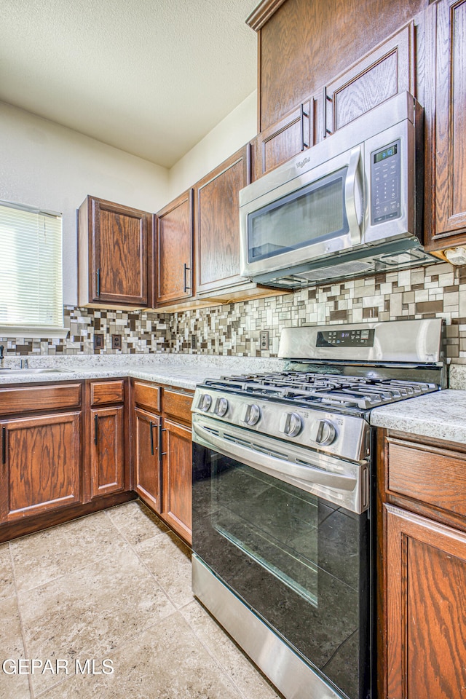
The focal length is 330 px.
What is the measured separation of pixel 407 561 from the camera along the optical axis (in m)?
0.80

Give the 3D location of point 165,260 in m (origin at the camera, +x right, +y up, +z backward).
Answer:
(-0.53, 0.70, -2.58)

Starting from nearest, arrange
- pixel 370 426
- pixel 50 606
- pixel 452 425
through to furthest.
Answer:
pixel 452 425, pixel 370 426, pixel 50 606

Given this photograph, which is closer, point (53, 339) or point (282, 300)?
point (282, 300)

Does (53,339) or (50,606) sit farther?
(53,339)

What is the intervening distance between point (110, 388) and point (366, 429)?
1.71m

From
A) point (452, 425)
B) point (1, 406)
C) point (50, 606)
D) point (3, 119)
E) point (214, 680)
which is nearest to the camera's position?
point (452, 425)

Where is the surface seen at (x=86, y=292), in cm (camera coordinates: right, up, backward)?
(-110, 43, -246)

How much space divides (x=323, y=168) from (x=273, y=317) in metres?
0.93

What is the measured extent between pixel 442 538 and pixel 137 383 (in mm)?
1760

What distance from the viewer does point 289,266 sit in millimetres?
1498

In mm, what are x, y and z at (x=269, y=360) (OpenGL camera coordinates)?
(223, -64, -1996)

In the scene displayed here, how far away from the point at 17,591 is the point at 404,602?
159 centimetres

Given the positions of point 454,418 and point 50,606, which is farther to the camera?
point 50,606

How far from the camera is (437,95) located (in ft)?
3.47

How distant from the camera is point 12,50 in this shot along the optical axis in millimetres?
1920

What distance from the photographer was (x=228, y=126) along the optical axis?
249 centimetres

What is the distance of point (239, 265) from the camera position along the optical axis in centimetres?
183

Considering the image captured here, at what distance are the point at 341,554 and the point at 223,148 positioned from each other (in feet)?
8.92

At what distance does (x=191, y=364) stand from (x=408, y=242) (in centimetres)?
195

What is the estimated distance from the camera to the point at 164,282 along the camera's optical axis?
2.58 metres

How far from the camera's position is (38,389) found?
1.87m

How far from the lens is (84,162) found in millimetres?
2703
